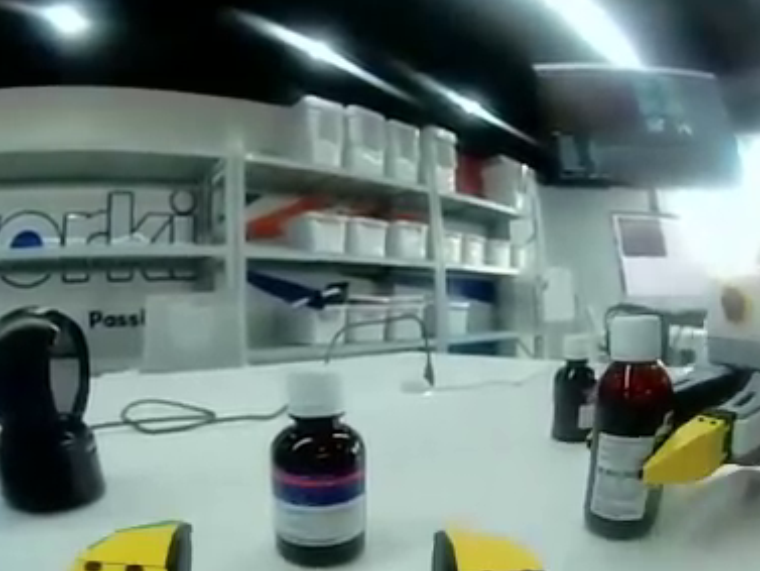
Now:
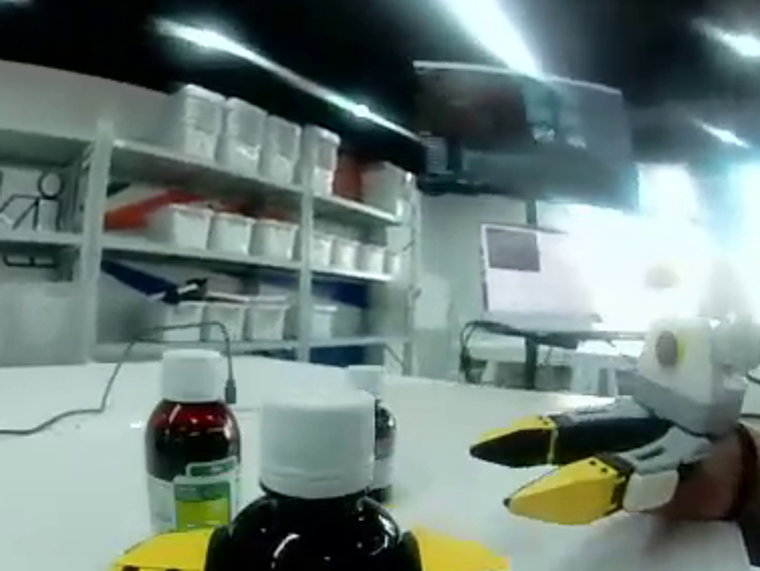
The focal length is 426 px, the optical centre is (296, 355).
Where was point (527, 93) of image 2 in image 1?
[636, 87]
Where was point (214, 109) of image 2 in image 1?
[335, 118]
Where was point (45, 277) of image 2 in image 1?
[187, 289]
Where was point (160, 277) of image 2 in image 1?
[299, 283]
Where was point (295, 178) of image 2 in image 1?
[419, 179]
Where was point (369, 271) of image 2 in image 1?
[498, 266]
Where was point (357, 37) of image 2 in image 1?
[455, 34]
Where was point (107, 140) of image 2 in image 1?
[239, 154]
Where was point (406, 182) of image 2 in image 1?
[522, 175]
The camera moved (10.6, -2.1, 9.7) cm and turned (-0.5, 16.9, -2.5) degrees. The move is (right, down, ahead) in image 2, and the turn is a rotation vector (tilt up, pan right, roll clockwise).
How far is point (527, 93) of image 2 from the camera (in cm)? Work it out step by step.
In image 1: (636, 87)
Lens distortion: too large to triangulate
Estimated depth: about 78.5 cm
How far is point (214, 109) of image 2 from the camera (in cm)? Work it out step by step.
In image 1: (335, 118)
Lens distortion: too large to triangulate
Estimated depth: about 213.7 cm
